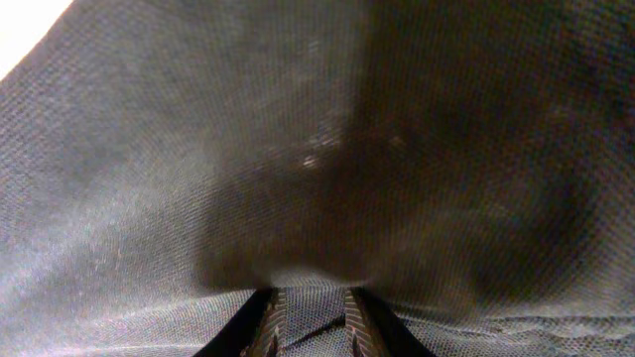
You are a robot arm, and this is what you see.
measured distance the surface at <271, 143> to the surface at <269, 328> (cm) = 4.4
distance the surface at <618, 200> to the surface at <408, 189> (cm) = 4.4
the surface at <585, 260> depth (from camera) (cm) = 7.7
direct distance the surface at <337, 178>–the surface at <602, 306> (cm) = 7.5
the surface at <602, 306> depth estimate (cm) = 8.2
